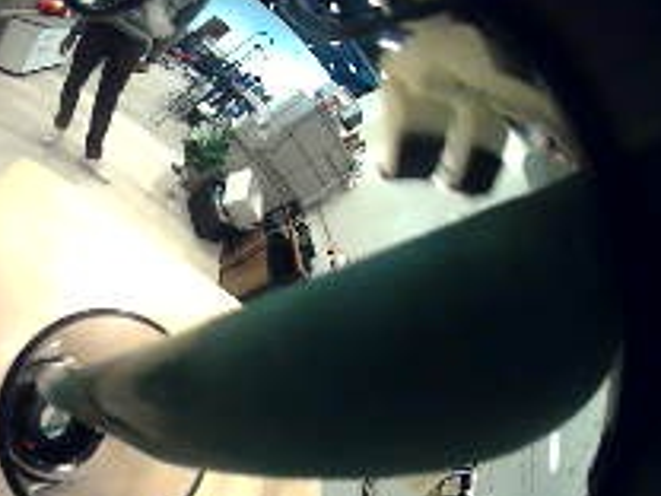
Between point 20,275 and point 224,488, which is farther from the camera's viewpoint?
point 224,488

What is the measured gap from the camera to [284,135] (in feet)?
6.627

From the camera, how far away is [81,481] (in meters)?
0.059

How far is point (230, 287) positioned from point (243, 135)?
49.70 inches

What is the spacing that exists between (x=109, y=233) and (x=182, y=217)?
1654 millimetres

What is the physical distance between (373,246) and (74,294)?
1.921 m

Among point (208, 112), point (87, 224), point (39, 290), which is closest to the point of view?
point (39, 290)

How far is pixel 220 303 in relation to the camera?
0.552m

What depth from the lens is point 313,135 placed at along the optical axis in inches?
82.48

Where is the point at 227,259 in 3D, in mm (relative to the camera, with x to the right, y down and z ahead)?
(-851, 66, 1941)

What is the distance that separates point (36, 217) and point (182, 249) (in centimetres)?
150.6

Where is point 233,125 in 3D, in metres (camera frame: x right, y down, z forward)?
(-0.652, -1.034, 1.844)

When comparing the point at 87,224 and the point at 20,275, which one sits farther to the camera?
the point at 87,224

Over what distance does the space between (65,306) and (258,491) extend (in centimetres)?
59.5

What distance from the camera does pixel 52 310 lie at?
0.517 ft

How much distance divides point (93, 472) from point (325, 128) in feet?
7.758

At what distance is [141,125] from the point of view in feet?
6.192

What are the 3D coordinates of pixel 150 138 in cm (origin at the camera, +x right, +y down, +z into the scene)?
(-155.0, -124.9, 192.6)

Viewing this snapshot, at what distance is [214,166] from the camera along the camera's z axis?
1.685 metres

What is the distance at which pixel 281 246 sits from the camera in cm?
181.2

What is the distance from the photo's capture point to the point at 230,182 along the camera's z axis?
6.404 feet

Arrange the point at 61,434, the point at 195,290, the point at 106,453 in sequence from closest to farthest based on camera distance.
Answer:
the point at 61,434, the point at 106,453, the point at 195,290

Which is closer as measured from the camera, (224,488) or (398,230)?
(224,488)
